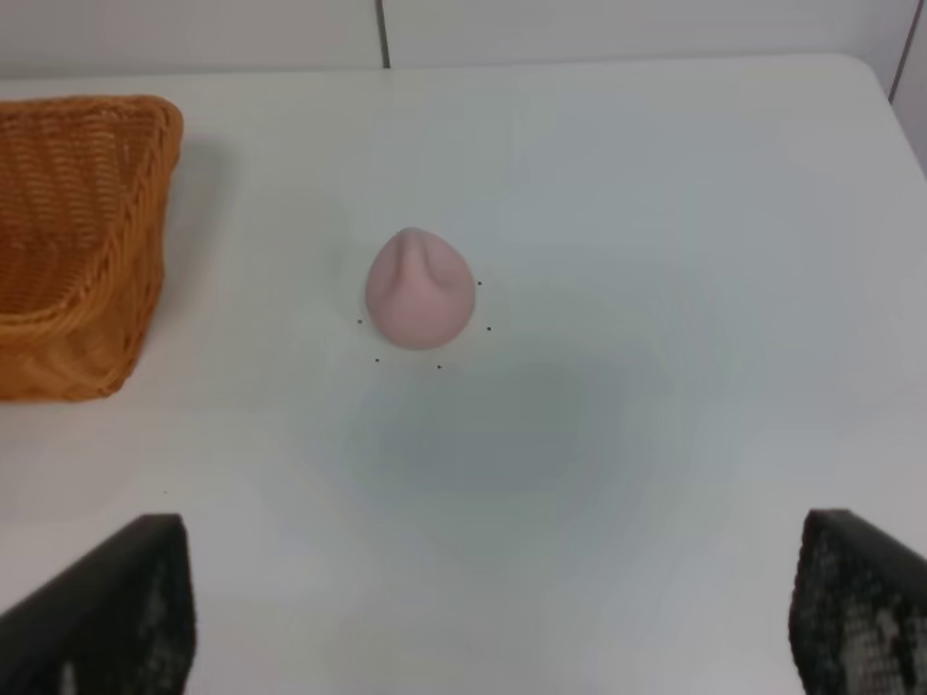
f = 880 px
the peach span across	6.4 cm
